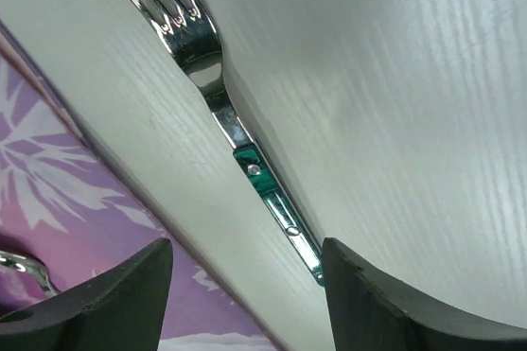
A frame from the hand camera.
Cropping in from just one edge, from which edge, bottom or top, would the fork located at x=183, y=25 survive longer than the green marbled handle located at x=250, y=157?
bottom
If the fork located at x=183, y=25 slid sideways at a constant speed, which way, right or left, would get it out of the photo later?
right
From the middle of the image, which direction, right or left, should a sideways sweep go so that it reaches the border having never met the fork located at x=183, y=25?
right
